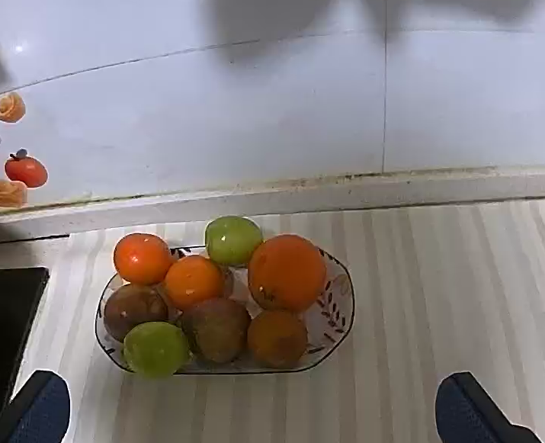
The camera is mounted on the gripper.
**Question:** Camera-to-point (157,132) range?
Options: 29.7 inches | 13.7 inches | 20.2 inches
**Answer:** 20.2 inches

**Question:** Compute the depth of point (139,141) in camera coordinates.
Options: 39.5 inches | 20.5 inches
**Answer:** 20.5 inches

**Question:** If I'm looking through this camera, how far away is point (118,52)?
Options: 17.1 inches | 24.1 inches
**Answer:** 17.1 inches

**Question:** What is the depth value of point (187,330)?
Options: 27.8 inches | 45.7 inches | 17.0 inches
**Answer:** 17.0 inches

